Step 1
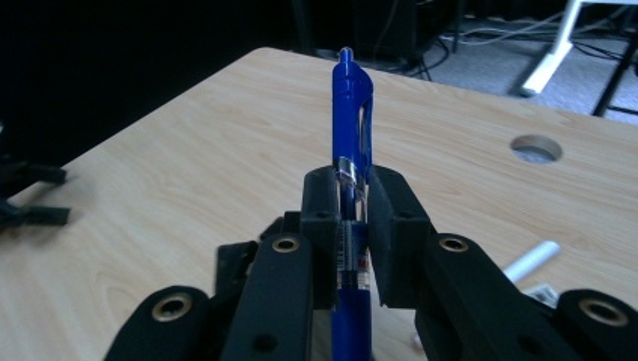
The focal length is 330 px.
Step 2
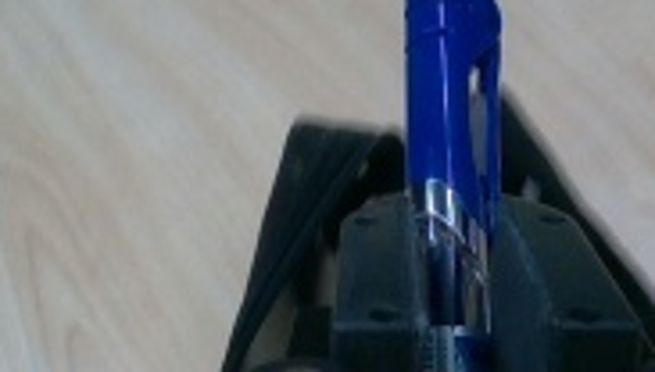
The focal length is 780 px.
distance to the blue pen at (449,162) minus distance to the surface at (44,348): -13 centimeters
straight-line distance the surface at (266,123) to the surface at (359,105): 4 centimeters
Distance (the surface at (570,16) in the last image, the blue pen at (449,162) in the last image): 23 centimeters
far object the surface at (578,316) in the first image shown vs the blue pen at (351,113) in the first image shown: the blue pen at (351,113) in the first image shown
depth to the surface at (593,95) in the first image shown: 129 centimeters
